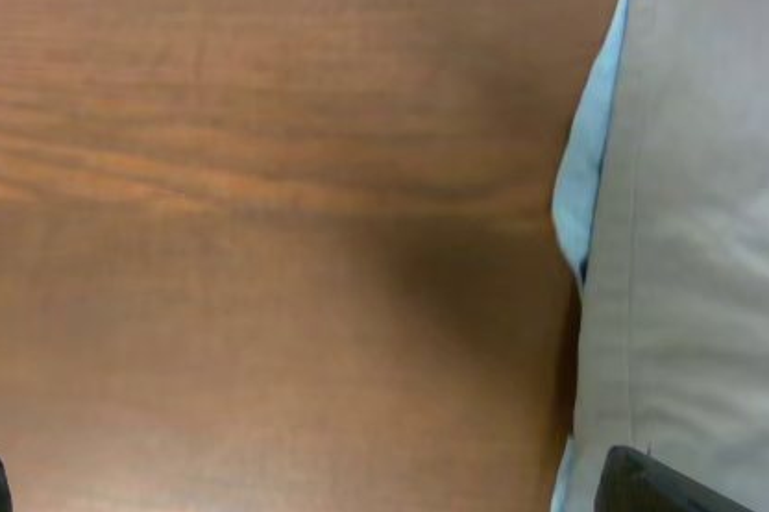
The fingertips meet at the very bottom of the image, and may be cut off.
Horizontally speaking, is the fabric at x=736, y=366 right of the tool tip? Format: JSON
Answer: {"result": true}
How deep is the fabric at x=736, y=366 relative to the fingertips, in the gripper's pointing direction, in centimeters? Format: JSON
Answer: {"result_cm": 16.1}
